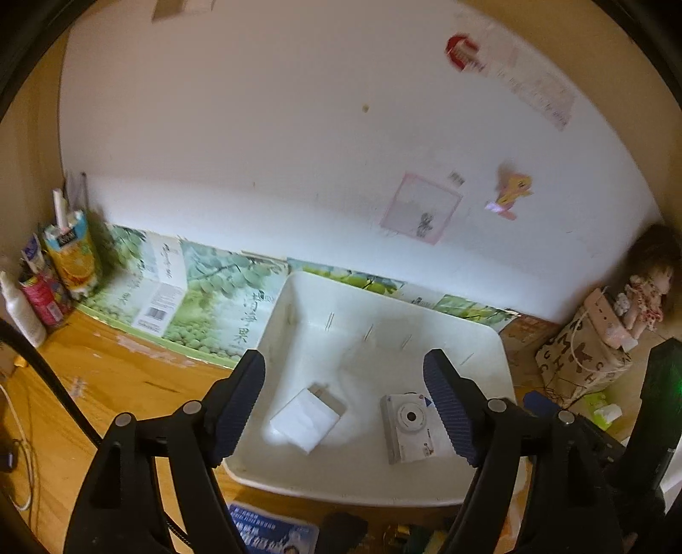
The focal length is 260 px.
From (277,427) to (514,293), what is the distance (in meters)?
0.37

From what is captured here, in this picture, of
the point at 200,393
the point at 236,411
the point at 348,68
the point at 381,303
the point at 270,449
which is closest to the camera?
the point at 236,411

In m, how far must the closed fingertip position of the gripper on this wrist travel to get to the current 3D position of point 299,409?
0.16

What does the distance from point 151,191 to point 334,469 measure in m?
0.39

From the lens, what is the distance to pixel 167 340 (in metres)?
0.29

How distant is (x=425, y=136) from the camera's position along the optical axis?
21.3 cm

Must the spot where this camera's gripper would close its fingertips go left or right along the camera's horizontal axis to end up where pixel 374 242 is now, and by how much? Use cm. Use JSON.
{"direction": "right", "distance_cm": 3.8}

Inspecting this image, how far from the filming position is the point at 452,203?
10.18 inches

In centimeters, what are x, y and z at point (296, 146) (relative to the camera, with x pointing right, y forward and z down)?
(-4.4, 22.7, -13.4)

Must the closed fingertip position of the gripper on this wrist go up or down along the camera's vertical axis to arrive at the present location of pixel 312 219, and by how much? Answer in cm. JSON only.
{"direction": "up", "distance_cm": 10.6}

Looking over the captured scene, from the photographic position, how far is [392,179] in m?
0.25

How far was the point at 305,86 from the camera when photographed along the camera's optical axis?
0.19 meters

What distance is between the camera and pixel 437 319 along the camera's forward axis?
0.34m

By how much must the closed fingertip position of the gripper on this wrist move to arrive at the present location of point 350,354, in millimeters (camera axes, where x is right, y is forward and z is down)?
(12, 223, 61)

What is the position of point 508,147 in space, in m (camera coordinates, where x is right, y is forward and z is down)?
(0.176, 0.206, -0.145)

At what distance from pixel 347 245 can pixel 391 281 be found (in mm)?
78

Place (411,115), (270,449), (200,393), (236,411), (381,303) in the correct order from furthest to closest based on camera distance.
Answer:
(381,303), (200,393), (270,449), (411,115), (236,411)

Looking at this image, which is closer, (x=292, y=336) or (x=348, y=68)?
(x=348, y=68)

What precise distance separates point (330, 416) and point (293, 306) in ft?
0.51

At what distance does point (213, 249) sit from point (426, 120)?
0.943 feet

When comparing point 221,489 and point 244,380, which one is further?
point 221,489

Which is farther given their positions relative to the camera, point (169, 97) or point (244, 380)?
point (169, 97)

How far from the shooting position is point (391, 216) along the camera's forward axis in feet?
0.90

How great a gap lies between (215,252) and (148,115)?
0.20 meters

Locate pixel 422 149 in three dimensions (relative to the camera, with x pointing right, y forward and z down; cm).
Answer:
(7.9, 22.2, -13.2)

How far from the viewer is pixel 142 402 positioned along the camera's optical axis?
0.22m

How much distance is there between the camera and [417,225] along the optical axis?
0.28m
